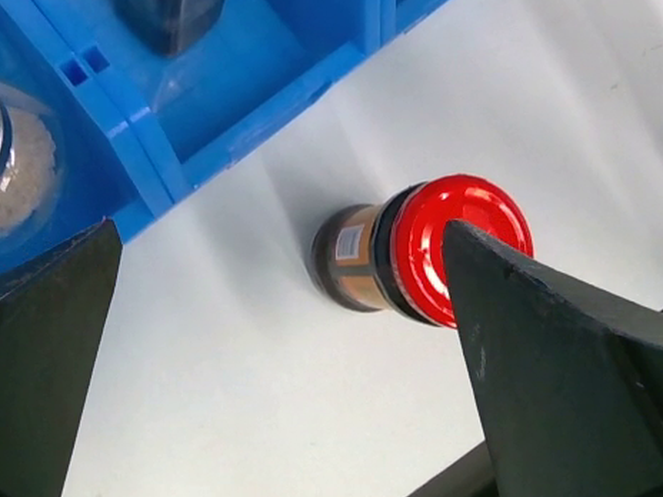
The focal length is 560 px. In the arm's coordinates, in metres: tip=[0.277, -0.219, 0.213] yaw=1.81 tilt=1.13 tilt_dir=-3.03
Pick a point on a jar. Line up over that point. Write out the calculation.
Jar: pixel (376, 253)
Spot straight below the gripper: (202, 273)
Offset right in the image ≈ 0.066 m
Offset up in the image ≈ 0.004 m
Image right, in the arm's axes = (cos(yaw), sin(yaw)) = (cos(1.81), sin(1.81)) = (-0.237, 0.972)
Image up, in the arm's axes = (-sin(yaw), cos(yaw)) = (-0.972, -0.237)
Move = offset right × image right + offset up × image up = 0.066 × (-0.237, 0.972) + 0.004 × (-0.972, -0.237) = (-0.020, 0.063) m
Goal = tip + move = (0.277, -0.219) + (-0.020, 0.063) = (0.257, -0.156) m
Length of the move = √((-0.020)² + 0.063²) = 0.066 m
Lined up before moving (within 0.02 m)? 0.066 ≥ 0.02, so no
